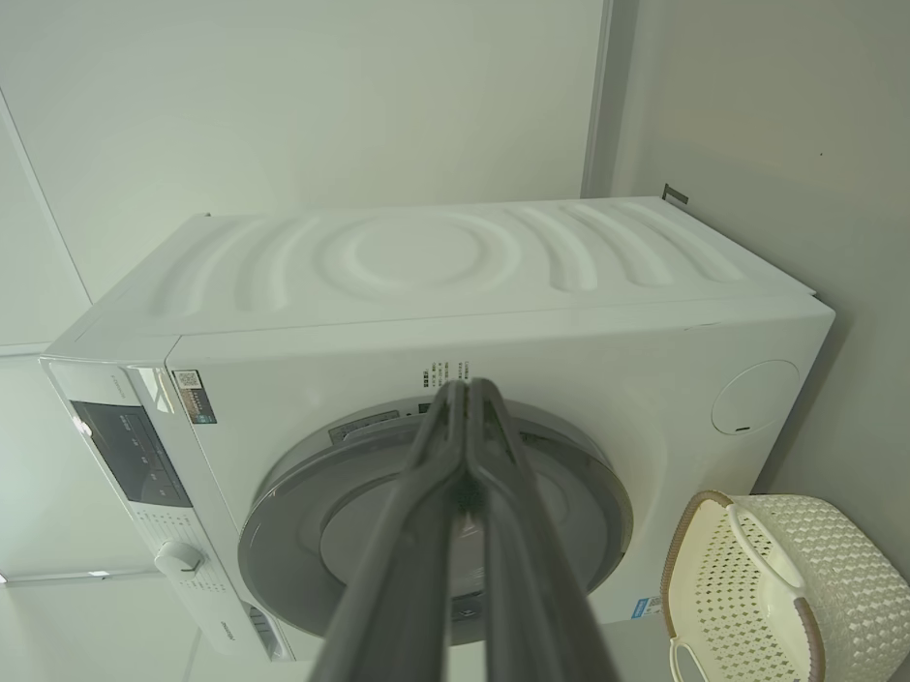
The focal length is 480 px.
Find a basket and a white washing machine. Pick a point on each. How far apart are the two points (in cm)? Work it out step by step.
Basket: pixel (833, 610), depth ≈ 42.5 cm
White washing machine: pixel (247, 370), depth ≈ 43.5 cm
Offset in the image plane ≈ 57.7 cm
Depth offset = 43.5 − 42.5 = 1.0 cm
Straight-line distance = √(offset in the image plane² + depth offset²) = √(57.7² + 1.0²) = 57.7 cm
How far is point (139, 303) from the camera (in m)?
0.49
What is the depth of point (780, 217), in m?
0.61
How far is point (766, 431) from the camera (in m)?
0.59
